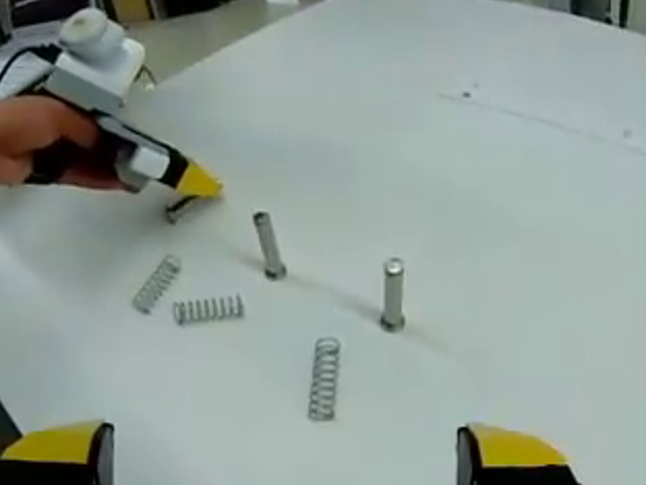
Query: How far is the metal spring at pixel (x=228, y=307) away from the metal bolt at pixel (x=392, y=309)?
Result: 4.7 in.
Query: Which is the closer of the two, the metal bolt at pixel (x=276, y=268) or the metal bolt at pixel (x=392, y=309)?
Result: The metal bolt at pixel (x=392, y=309).
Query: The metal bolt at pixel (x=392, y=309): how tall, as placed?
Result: 2.2 in.
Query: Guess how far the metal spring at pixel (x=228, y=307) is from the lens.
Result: 12.7 in.
